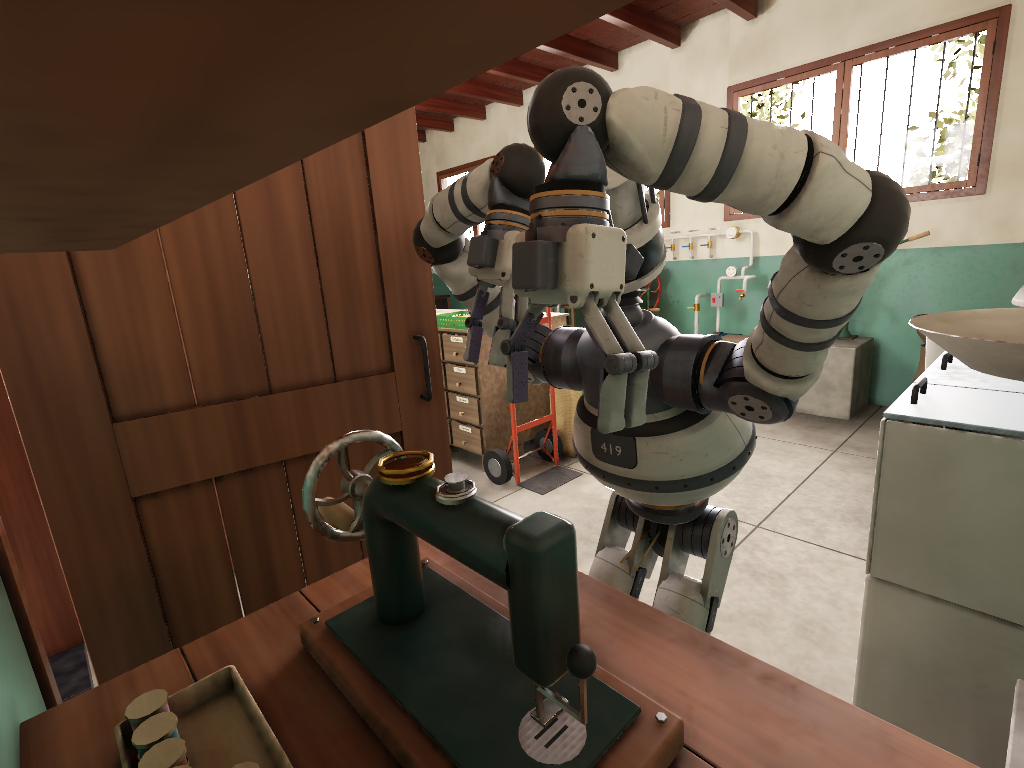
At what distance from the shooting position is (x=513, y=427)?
274.8 centimetres

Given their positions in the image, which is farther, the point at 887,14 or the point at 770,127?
the point at 887,14

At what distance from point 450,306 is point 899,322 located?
5.140m

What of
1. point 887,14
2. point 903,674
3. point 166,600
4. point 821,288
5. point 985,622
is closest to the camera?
point 821,288

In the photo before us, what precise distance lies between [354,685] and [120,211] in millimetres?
463

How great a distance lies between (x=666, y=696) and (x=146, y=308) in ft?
2.782

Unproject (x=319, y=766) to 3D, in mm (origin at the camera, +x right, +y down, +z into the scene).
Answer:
(-166, 330, 443)

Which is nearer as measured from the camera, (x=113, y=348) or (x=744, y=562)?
(x=113, y=348)

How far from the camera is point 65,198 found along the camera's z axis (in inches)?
6.05

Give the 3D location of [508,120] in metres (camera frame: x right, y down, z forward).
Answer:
(-0.039, -2.935, 5.715)

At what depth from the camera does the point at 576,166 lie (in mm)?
372

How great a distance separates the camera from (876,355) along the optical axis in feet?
12.075

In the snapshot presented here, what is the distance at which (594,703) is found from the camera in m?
0.443

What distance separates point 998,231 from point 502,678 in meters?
4.122

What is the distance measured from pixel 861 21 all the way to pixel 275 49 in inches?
182.88

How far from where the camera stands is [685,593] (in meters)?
0.929

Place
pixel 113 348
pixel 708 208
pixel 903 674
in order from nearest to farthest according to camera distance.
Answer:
pixel 113 348, pixel 903 674, pixel 708 208

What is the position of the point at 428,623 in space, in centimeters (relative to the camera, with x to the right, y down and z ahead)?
(-9.1, 26.0, 55.7)

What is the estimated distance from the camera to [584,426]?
917 millimetres

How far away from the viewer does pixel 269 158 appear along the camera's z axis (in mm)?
121

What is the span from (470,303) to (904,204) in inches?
25.17

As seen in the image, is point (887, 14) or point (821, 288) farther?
point (887, 14)

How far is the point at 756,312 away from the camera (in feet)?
13.843
